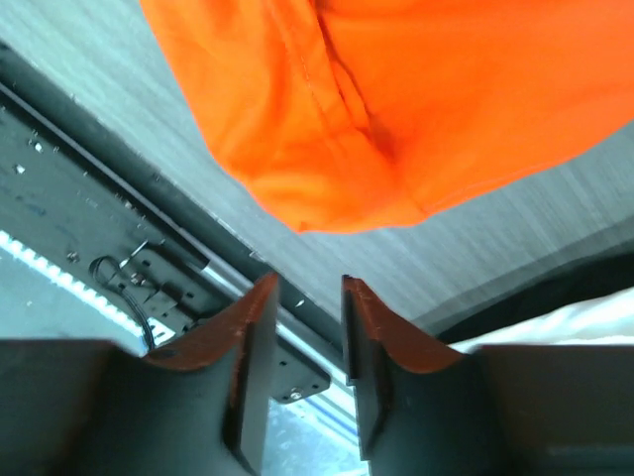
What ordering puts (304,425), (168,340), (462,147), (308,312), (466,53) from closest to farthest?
(466,53)
(462,147)
(308,312)
(168,340)
(304,425)

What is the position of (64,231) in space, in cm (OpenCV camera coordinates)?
(-18.9, -0.5, 28.7)

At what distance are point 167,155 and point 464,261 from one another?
197 millimetres

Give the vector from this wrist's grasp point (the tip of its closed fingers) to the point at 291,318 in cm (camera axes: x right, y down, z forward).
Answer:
(-1.9, 4.8, 16.7)

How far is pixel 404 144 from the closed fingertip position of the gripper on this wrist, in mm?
93

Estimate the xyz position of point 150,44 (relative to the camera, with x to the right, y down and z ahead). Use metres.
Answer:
(-0.086, -0.099, 0.196)

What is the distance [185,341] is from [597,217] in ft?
0.747

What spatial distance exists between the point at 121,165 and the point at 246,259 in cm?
10.6

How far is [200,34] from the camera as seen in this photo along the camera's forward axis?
169 millimetres

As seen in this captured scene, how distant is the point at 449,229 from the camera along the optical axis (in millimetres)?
235

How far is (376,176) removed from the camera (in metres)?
0.205

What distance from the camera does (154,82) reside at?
0.685 feet

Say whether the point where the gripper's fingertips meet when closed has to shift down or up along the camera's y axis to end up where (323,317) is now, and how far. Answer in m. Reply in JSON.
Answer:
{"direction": "down", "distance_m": 0.046}

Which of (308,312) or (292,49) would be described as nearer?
(292,49)

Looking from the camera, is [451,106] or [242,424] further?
[451,106]

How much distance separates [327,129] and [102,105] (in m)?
0.134

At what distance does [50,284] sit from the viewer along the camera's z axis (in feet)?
1.087

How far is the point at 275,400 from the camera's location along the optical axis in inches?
15.09

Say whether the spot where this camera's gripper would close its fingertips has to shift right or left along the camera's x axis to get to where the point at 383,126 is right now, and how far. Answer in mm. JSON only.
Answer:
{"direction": "right", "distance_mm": 36}

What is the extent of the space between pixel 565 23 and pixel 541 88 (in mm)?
25

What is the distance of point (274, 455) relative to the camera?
0.477 meters

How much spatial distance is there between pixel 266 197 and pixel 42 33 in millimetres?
145

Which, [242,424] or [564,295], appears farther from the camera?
[564,295]

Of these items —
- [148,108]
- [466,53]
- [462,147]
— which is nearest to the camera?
[466,53]

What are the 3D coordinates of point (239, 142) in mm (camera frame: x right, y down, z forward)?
(-41, -50, 202)

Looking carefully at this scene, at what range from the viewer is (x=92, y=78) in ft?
0.699

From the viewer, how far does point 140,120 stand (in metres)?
0.224
